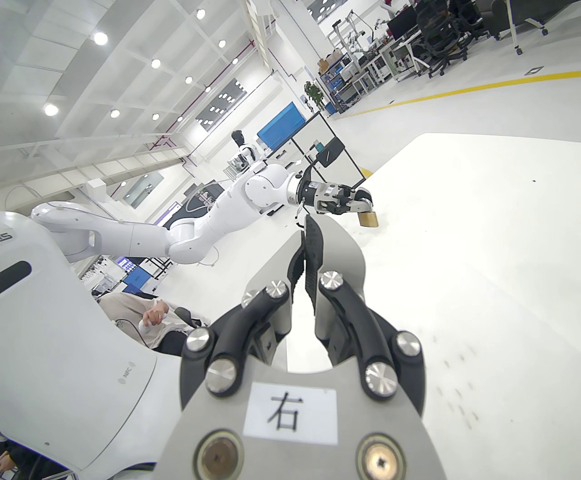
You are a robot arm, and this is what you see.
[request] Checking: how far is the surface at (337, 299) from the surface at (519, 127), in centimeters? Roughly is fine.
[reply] roughly 212 cm
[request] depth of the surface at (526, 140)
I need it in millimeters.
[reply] roughly 350 mm
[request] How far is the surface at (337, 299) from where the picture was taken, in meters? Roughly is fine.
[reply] roughly 0.08 m
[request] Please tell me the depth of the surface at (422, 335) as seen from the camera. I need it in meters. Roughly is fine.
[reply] roughly 0.27 m
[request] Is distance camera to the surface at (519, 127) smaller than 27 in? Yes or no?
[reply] no
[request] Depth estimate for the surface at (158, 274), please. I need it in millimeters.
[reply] roughly 4850 mm
